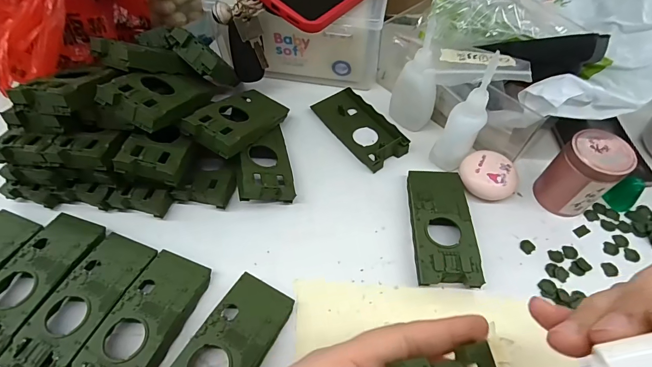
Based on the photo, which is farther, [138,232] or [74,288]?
[138,232]

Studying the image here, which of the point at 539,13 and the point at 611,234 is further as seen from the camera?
the point at 539,13

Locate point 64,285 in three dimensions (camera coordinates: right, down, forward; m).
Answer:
(-0.189, 0.074, 0.260)

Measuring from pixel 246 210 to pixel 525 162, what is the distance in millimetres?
269

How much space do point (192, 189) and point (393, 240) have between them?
177 mm

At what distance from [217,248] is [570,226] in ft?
0.981

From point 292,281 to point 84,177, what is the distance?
193 mm

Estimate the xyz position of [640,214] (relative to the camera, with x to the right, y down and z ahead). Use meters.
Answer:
(0.274, 0.027, 0.313)

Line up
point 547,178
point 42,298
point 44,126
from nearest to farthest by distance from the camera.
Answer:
point 42,298 < point 44,126 < point 547,178

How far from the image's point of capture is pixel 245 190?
289 millimetres

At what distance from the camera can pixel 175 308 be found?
0.252 metres

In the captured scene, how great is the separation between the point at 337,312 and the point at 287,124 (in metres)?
0.193

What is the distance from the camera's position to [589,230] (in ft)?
0.999

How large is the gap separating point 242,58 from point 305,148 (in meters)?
0.110

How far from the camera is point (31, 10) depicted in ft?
0.892

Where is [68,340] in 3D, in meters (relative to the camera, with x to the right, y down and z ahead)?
(-0.170, 0.103, 0.237)

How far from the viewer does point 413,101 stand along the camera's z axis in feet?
1.121

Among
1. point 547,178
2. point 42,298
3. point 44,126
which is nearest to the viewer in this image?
point 42,298

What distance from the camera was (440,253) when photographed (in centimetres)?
27.1

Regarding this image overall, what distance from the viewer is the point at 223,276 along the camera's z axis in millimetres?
282

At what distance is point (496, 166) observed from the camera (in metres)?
0.313

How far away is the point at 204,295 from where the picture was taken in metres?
0.272

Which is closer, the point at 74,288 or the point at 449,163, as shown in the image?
the point at 74,288
